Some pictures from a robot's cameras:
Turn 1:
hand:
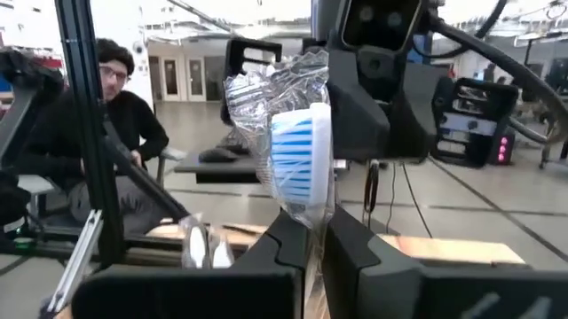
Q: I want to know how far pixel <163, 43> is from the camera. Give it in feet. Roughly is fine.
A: 14 ft
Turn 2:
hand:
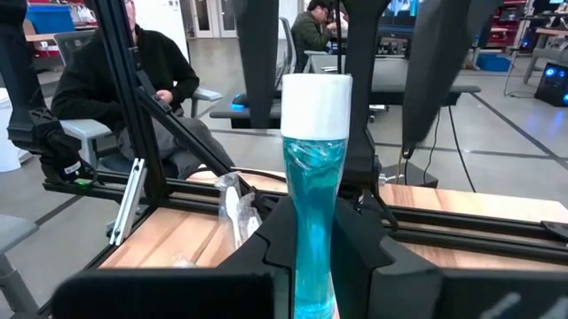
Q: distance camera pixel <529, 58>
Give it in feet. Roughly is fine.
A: 16 ft
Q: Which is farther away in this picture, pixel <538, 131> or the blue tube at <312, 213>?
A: Pixel <538, 131>
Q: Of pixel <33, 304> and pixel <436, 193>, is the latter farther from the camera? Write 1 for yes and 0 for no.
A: 0
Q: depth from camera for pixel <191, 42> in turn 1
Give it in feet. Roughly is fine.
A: 14 ft
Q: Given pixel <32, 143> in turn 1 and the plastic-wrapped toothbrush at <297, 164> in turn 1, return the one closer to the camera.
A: The plastic-wrapped toothbrush at <297, 164> in turn 1
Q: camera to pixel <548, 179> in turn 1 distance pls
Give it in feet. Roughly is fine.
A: 12 ft
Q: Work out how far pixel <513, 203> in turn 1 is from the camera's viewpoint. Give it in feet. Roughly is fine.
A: 9 ft
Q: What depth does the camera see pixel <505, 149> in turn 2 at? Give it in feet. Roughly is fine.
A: 9 ft
